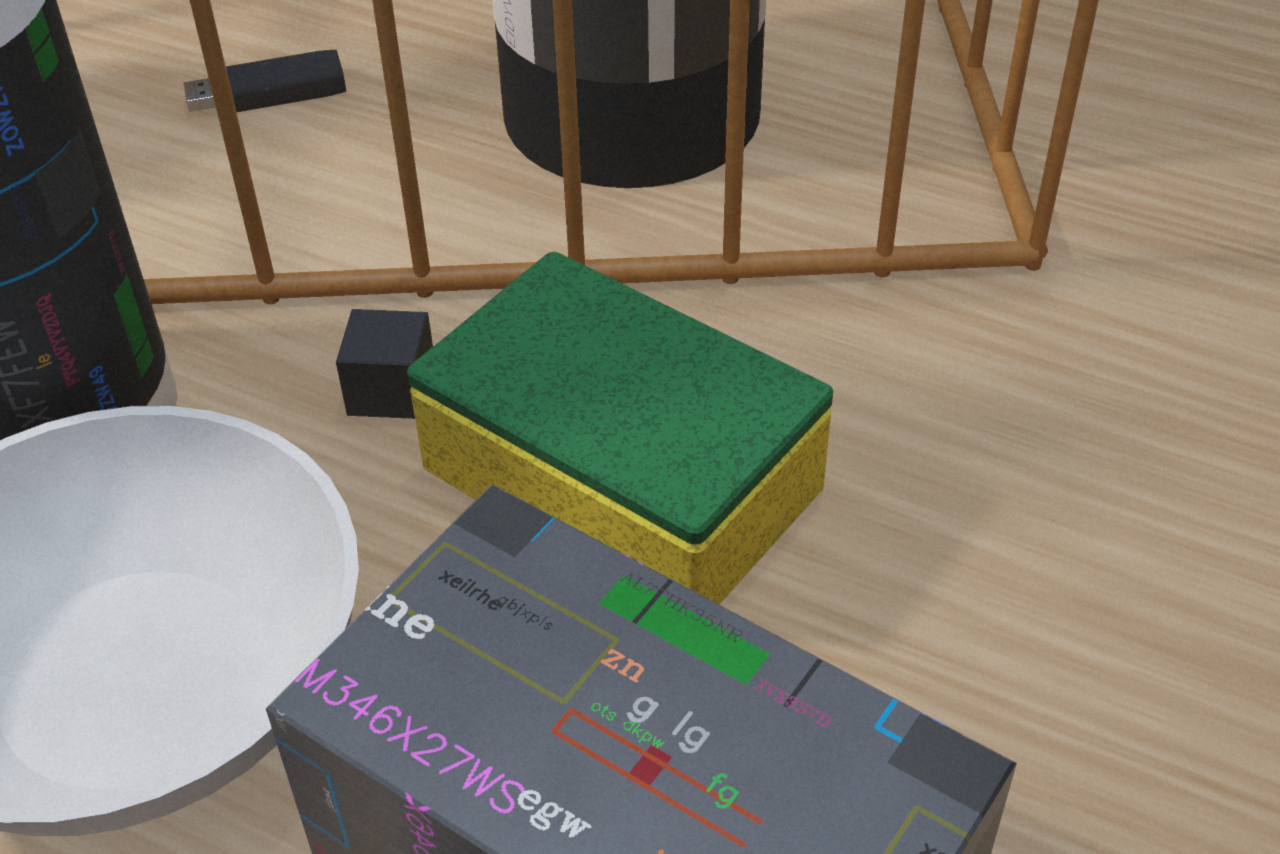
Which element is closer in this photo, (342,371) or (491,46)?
(342,371)

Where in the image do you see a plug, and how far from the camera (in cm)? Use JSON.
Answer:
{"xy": [274, 81], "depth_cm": 54.6}

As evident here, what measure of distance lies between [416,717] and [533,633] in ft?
0.091

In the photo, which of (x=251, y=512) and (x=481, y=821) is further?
(x=251, y=512)

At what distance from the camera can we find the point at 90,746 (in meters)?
0.369

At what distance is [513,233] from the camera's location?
19.78 inches

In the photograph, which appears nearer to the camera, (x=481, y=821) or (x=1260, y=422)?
(x=481, y=821)

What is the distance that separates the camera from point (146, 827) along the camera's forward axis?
359 mm

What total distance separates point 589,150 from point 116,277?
16.5 cm

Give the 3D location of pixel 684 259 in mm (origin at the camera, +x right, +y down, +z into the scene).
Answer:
(13, -50, 479)

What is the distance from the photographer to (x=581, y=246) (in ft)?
1.546

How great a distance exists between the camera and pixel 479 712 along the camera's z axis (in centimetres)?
29.1

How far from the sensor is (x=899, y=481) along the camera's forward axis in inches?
16.83

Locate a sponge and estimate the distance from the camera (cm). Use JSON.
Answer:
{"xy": [624, 423], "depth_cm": 39.1}

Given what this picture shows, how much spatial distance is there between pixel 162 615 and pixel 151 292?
12.0 cm

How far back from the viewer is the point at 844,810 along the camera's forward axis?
27.6 centimetres

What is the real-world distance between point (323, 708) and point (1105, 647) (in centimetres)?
19.6

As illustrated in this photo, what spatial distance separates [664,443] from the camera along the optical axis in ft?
1.266

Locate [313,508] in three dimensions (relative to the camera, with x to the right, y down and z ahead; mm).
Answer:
(-79, 20, 387)
